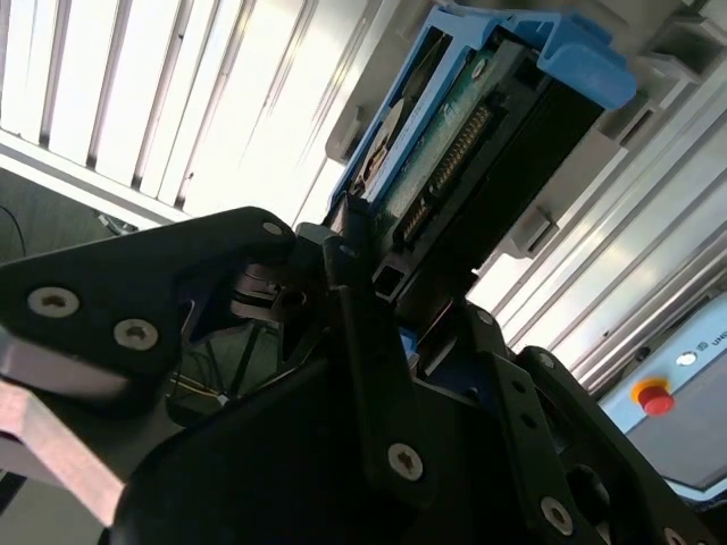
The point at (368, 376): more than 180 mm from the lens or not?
No

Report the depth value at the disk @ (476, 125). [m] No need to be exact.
0.11 m

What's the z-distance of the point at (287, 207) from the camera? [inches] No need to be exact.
16 in

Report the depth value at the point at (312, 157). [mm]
382 mm

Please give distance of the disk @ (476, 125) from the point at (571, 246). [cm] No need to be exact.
35 cm

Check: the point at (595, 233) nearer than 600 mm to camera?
Yes

